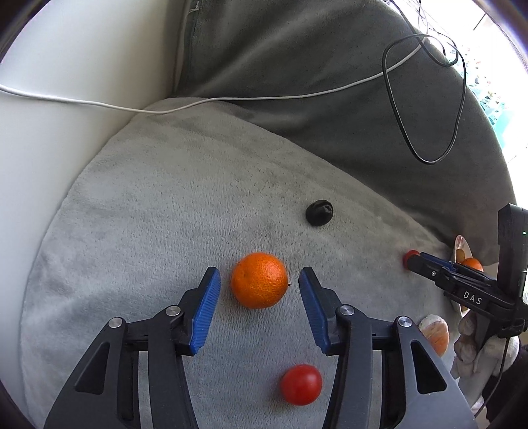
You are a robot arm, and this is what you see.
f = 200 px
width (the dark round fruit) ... 1 inch.
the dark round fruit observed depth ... 7 inches.
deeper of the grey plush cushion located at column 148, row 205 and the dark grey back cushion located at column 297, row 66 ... The dark grey back cushion.
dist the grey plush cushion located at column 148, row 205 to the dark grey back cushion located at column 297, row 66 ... 8 inches.
